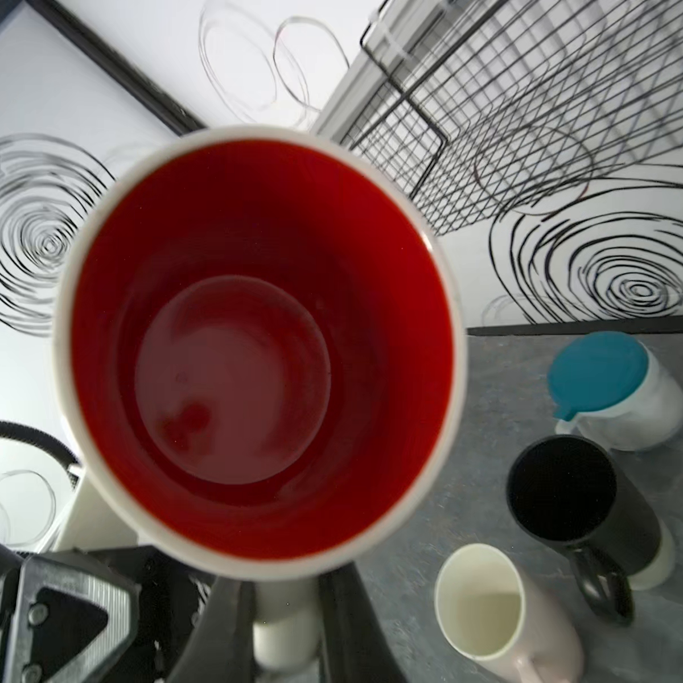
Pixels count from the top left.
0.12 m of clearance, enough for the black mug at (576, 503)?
yes
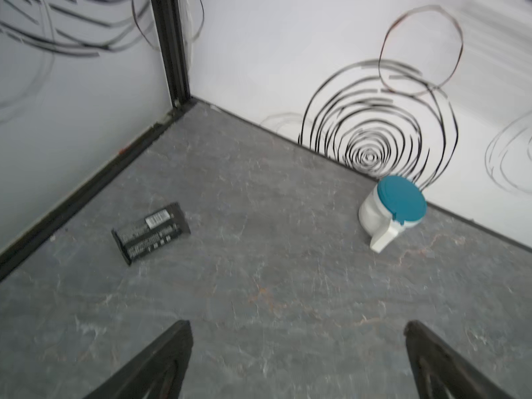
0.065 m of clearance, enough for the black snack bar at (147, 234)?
yes
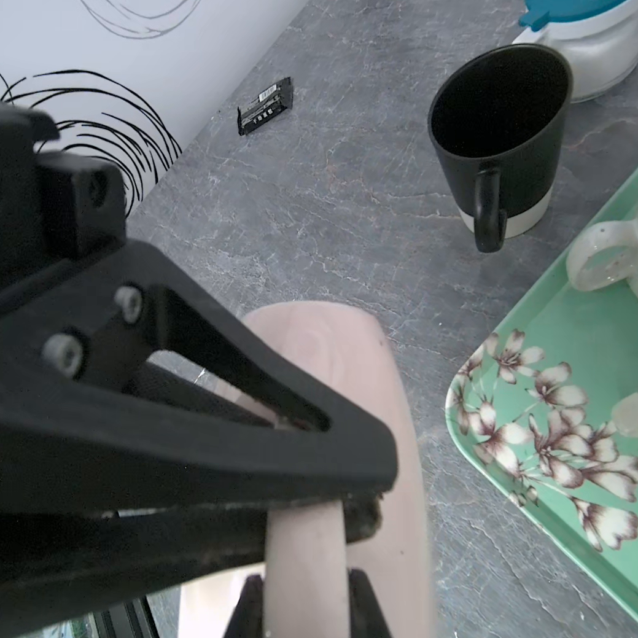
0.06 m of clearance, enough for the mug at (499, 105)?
no
